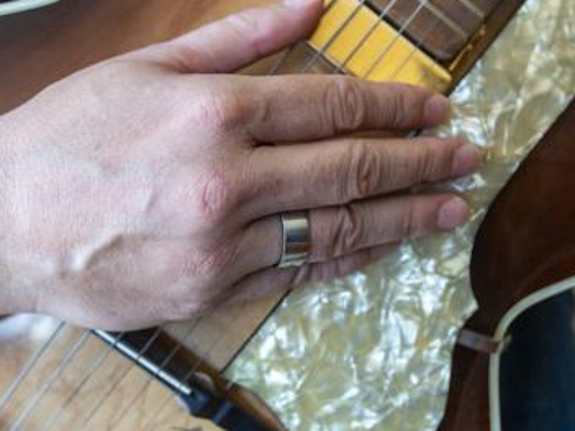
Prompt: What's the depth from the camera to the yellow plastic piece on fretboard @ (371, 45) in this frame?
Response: Estimated at 470 mm.

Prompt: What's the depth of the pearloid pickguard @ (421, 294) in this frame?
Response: Estimated at 475 mm.

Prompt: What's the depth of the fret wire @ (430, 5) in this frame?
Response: Estimated at 471 mm.

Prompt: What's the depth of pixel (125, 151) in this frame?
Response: Estimated at 427 mm.

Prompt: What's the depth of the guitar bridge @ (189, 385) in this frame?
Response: Estimated at 460 mm.

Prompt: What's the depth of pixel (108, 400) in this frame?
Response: Estimated at 465 mm.

